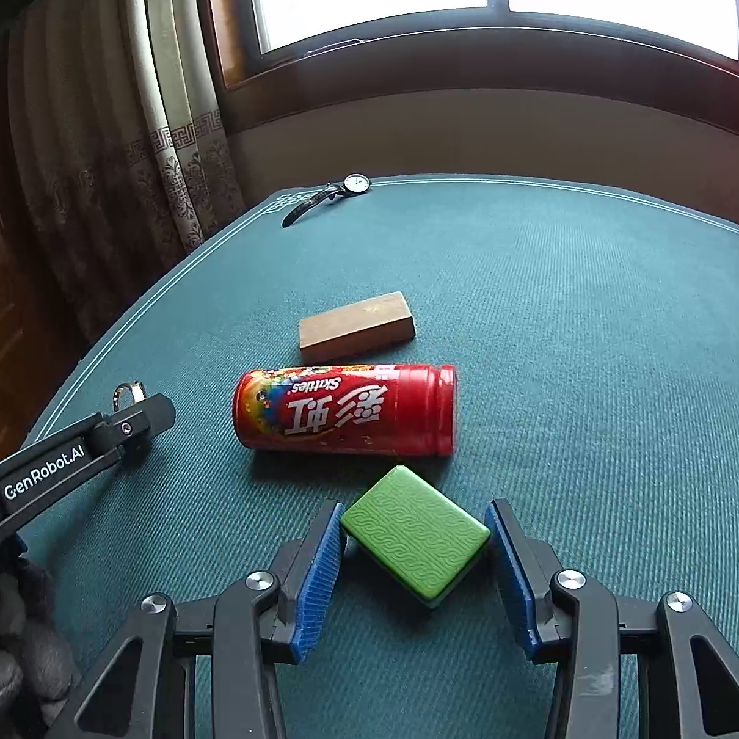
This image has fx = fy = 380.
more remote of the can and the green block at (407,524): The can.
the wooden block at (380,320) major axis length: 6 centimetres.
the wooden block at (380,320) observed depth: 18 centimetres.
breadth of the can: 3 centimetres.
